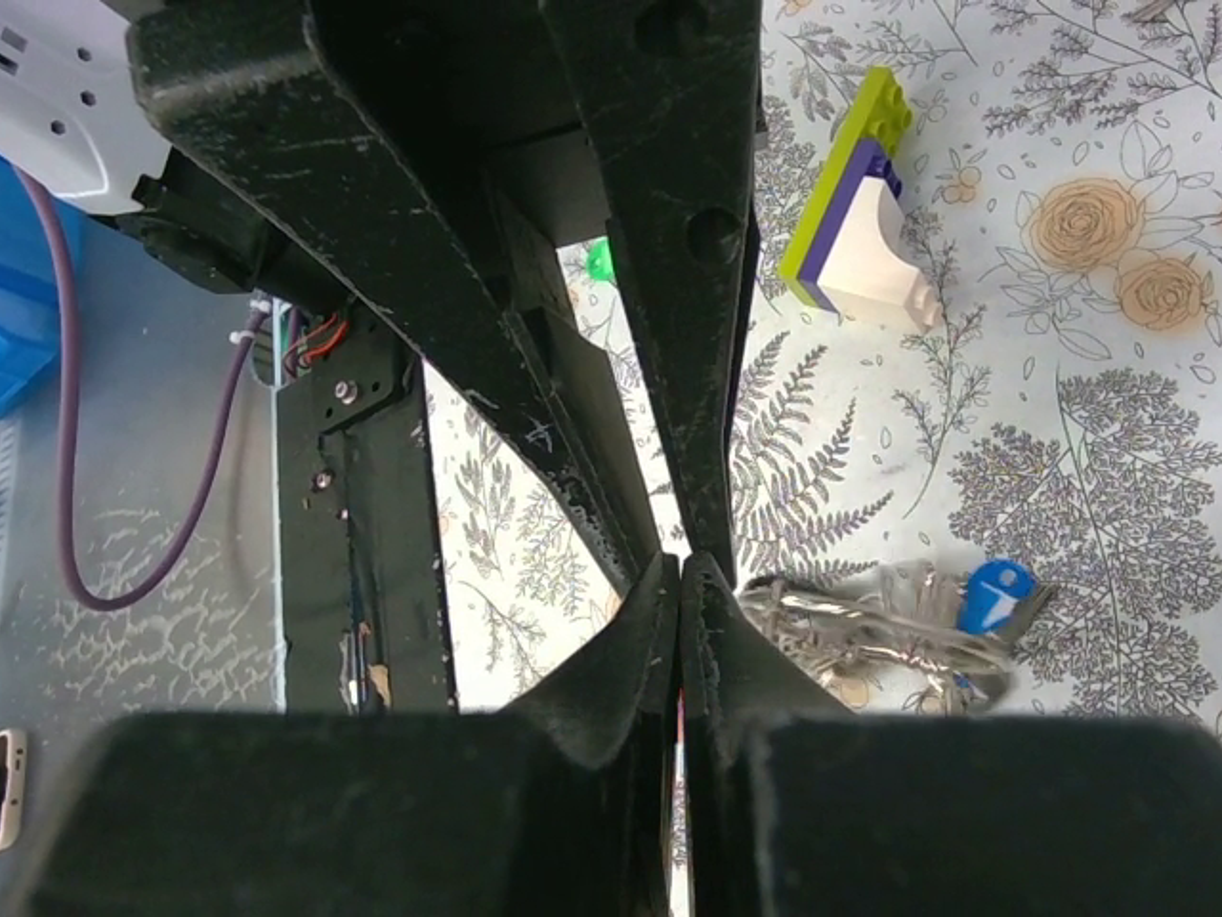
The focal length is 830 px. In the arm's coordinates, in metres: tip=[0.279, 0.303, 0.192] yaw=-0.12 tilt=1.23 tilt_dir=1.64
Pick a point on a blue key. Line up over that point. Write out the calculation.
Blue key: at (1001, 583)
Where the gripper would land: (925, 647)
Error right in the image ≈ 0.029 m
Error up in the image ≈ 0.021 m
Image right, in the arm's axes = (cos(yaw), sin(yaw)) = (cos(-0.12), sin(-0.12)) = (0.993, -0.120)
Image up, in the arm's axes = (-sin(yaw), cos(yaw)) = (0.120, 0.993)
Move = error right · image right + error up · image up = 0.029 · (0.993, -0.120) + 0.021 · (0.120, 0.993) = (0.031, 0.017) m
Target = tip + move = (0.279, 0.303) + (0.031, 0.017) = (0.310, 0.320) m
Length of the move = √(0.031² + 0.017²) = 0.035 m
Lined up already (within 0.02 m)? 0.035 ≥ 0.02, so no
